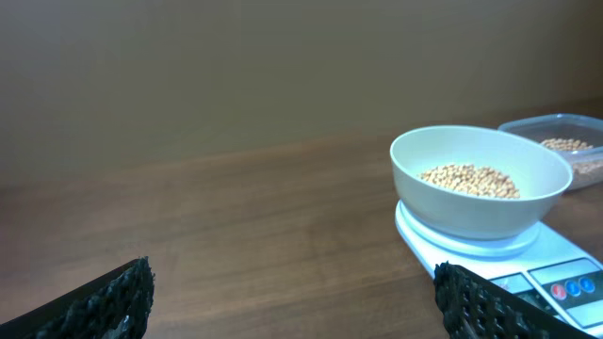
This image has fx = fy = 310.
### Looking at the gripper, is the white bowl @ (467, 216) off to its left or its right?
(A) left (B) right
B

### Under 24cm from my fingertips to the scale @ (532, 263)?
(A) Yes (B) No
B

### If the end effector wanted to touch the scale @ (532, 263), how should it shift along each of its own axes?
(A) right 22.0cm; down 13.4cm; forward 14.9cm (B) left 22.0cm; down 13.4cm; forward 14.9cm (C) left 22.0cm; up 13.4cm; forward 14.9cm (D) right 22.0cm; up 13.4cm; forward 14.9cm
A

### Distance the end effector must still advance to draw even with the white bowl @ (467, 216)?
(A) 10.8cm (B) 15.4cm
B

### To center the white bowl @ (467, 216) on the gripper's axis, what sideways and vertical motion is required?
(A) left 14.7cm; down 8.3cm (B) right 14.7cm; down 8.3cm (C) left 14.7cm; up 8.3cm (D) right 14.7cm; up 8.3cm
B

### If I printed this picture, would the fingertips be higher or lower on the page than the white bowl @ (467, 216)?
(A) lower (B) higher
A

